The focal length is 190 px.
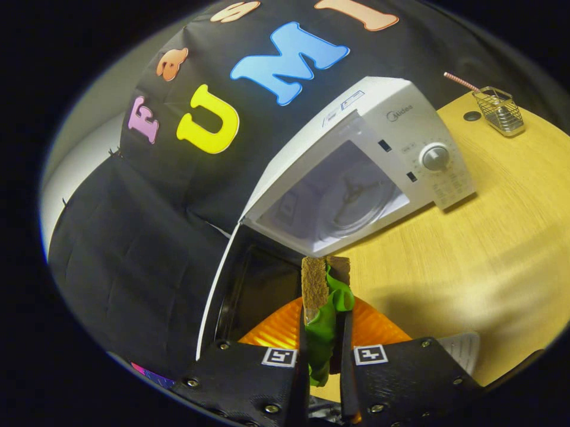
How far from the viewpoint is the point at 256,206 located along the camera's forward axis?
0.365m

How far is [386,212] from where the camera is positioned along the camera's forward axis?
318 mm

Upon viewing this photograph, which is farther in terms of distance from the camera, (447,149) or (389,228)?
(389,228)

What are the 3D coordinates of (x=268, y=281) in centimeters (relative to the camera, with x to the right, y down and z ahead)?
(-3.7, 15.1, 36.2)

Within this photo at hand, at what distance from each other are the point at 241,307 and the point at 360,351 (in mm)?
282

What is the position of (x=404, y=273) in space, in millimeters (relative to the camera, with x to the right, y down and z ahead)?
(194, 116, 265)

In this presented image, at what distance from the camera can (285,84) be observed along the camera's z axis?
52.3cm

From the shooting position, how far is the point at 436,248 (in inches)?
9.20

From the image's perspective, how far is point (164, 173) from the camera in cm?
95.9

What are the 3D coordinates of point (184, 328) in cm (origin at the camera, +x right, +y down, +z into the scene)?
(-56.9, 65.4, 73.0)

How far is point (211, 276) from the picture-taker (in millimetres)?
991

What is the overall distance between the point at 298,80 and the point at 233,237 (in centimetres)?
59.0

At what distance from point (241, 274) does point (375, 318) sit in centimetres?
28.3

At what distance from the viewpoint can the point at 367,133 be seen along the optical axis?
0.677 feet

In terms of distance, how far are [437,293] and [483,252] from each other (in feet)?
0.327

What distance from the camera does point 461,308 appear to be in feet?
0.494

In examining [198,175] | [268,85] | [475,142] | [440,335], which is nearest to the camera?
[440,335]

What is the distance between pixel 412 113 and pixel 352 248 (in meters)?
0.326

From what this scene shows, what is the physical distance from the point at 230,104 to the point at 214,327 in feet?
2.586

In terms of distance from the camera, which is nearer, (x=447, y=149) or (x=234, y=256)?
(x=447, y=149)

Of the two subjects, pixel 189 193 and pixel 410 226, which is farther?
pixel 189 193

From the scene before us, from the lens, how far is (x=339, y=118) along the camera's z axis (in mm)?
213

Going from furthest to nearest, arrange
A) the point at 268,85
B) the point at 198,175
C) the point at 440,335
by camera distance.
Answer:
the point at 198,175 → the point at 268,85 → the point at 440,335
